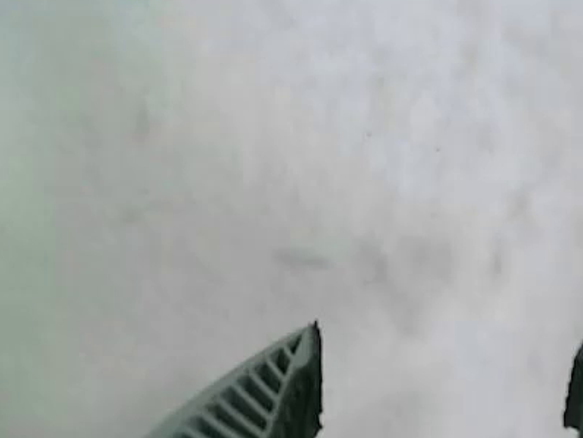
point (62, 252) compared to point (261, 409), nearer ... point (261, 409)
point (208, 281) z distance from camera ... 6.6 in
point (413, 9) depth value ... 6.4 in
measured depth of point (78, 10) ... 7.1 in
